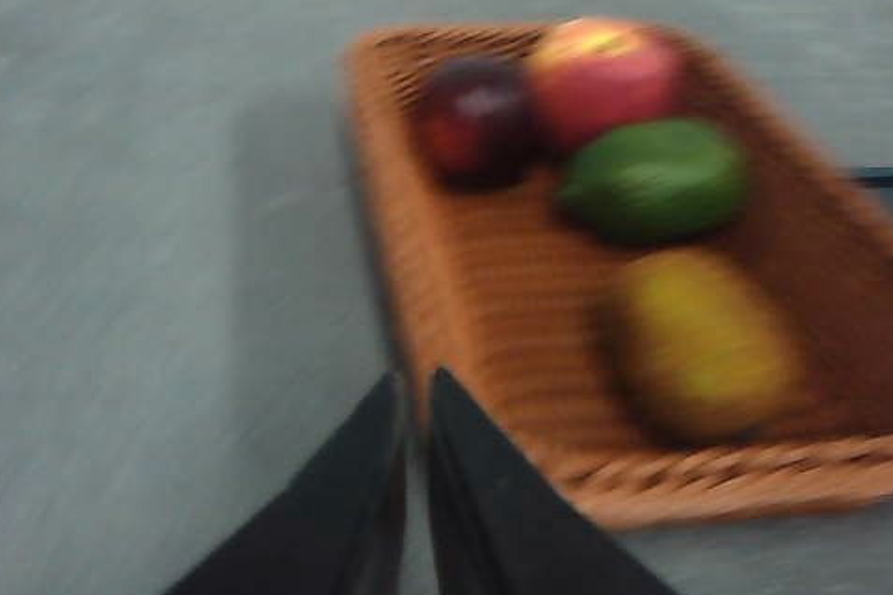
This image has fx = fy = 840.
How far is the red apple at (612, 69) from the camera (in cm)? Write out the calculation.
Physical size ≈ 7.4 cm
Edges: (534, 99), (675, 46)
Size in the image = √((675 - 534)² + (99 - 46)²) = 151 px
Distance from the camera = focal length × physical size / size in the image = 840 × 7.4 / 151 = 41.2 cm
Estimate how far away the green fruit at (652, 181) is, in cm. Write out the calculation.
Physical size ≈ 8.2 cm
Edges: (559, 194), (747, 169)
Size in the image = √((747 - 559)² + (194 - 169)²) = 190 px
Distance from the camera = focal length × physical size / size in the image = 840 × 8.2 / 190 = 36.3 cm
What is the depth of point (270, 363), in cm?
32.8
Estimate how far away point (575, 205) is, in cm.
37.6
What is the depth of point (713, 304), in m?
0.288
